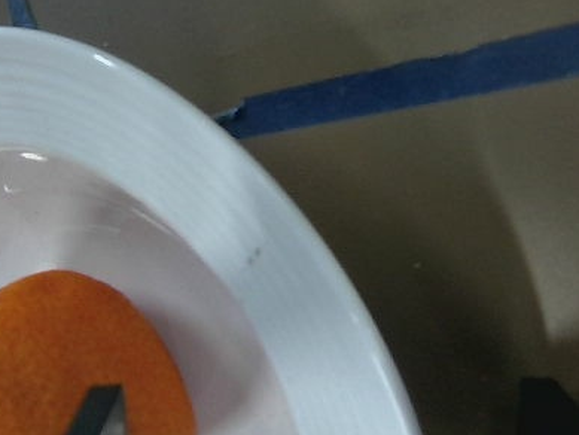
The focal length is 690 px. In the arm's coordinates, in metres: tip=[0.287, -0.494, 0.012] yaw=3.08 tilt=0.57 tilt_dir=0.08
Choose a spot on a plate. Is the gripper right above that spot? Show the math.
Plate: pixel (0, 155)
Going straight down, the gripper lands at: (318, 406)
Gap right in the image ≈ -0.088 m
Gap up in the image ≈ 0.055 m
Image right, in the arm's axes = (cos(yaw), sin(yaw)) = (cos(3.08), sin(3.08)) = (-0.998, 0.062)
Image up, in the arm's axes = (-sin(yaw), cos(yaw)) = (-0.062, -0.998)
Move = gap right · image right + gap up · image up = -0.088 · (-0.998, 0.062) + 0.055 · (-0.062, -0.998) = (0.084, -0.060) m
New position = tip + move = (0.287, -0.494) + (0.084, -0.060) = (0.371, -0.554) m
Length of the move = √(0.084² + (-0.060)²) = 0.103 m
Lined up (within 0.02 m)? 0.103 ≥ 0.02, so no
